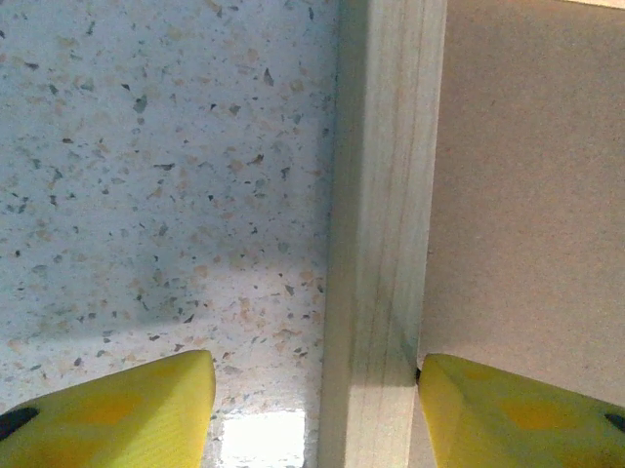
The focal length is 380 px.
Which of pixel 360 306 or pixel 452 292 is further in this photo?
pixel 452 292

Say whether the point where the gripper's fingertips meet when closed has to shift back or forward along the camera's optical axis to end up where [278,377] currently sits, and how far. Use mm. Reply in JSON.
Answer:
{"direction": "forward", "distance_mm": 22}

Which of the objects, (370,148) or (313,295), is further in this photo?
(313,295)

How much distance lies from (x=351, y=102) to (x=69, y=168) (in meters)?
0.073

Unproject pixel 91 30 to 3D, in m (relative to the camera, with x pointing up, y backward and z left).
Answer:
(0.050, -0.092, 0.054)

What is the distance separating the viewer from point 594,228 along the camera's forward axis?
0.120 m

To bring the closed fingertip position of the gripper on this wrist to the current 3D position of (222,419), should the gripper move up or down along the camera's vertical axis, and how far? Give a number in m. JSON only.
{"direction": "down", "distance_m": 0.022}

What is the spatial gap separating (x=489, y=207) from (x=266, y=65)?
0.075m

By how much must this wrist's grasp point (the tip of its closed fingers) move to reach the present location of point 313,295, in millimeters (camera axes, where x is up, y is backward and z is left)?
(16, -20, 1)

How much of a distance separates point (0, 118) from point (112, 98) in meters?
0.026

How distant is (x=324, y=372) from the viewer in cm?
11.5

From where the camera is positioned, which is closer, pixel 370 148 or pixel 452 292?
pixel 370 148

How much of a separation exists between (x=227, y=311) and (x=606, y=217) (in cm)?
12.2

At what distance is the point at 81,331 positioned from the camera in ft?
0.336

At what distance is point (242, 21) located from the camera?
0.321ft

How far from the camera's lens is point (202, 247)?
10.5 centimetres

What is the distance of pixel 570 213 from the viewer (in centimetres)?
11.7

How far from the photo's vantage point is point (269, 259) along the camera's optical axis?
0.357ft

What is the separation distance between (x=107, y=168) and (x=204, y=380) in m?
0.059

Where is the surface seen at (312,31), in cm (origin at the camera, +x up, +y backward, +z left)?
(5.4, -10.2, 0.0)

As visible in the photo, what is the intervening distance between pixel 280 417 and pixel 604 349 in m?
0.111

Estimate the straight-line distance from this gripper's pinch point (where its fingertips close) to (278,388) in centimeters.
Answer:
2.8

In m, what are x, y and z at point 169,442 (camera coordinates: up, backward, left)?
(-0.037, -0.067, 0.026)

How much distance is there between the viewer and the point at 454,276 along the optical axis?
0.113 m

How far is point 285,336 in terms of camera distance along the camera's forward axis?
113 millimetres
